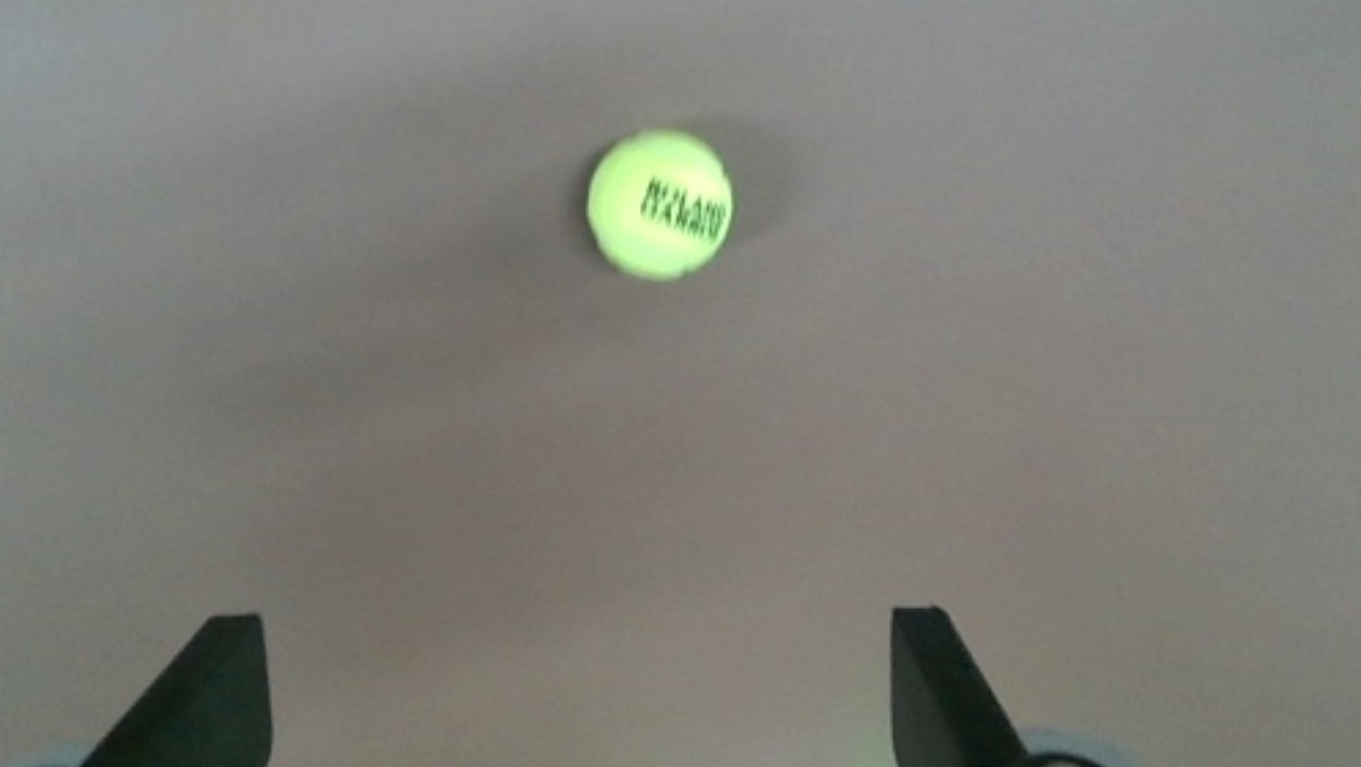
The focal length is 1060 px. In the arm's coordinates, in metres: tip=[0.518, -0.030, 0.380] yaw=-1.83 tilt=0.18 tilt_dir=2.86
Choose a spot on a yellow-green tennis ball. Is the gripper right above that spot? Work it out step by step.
Yellow-green tennis ball: at (658, 190)
Spot straight below the gripper: (621, 150)
Gap right in the picture: about 0.016 m
Gap up in the picture: about -0.015 m
Picture right, in the arm's axes = (cos(yaw), sin(yaw)) = (cos(-1.83), sin(-1.83)) = (-0.256, -0.967)
Picture up, in the arm's axes = (-sin(yaw), cos(yaw)) = (0.967, -0.256)
Move = gap right * picture right + gap up * picture up = 0.016 * (-0.256, -0.967) + (-0.015) * (0.967, -0.256) = (-0.019, -0.012) m
Target = tip + move = (0.518, -0.030) + (-0.019, -0.012) = (0.499, -0.042) m
Distance to move = sqrt((-0.019)^2 + (-0.012)^2) = 0.022 m
Lined up (within 0.02 m)? 0.022 >= 0.02, so no
